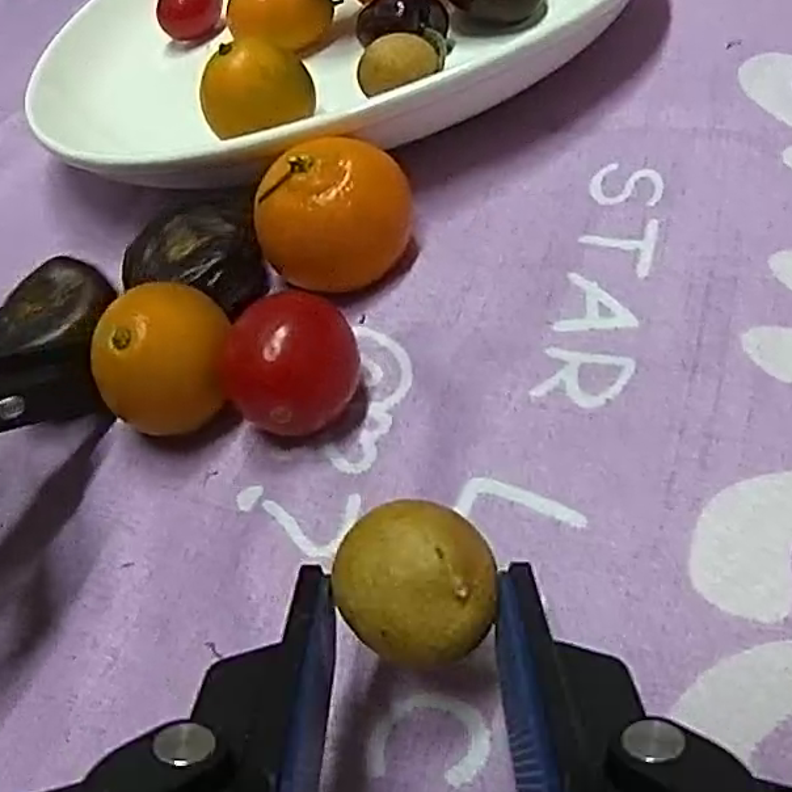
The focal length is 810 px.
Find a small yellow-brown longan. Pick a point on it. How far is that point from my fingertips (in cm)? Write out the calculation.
Where the fingertips would meet: at (427, 611), depth ≈ 12.9 cm
Small yellow-brown longan: at (417, 597), depth ≈ 10.8 cm
Ahead = object depth - fingertip depth = 10.8 - 12.9 = -2.1 cm
Right of the fingertips ≈ -0.2 cm
Down from the fingertips ≈ -0.8 cm
Distance = √(ahead² + right² + down²) = √((-2.1)² + (-0.2)² + (-0.8)²) = 2.3 cm
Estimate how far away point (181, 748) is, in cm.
7.4
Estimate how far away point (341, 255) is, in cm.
19.2
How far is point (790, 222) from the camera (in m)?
0.184
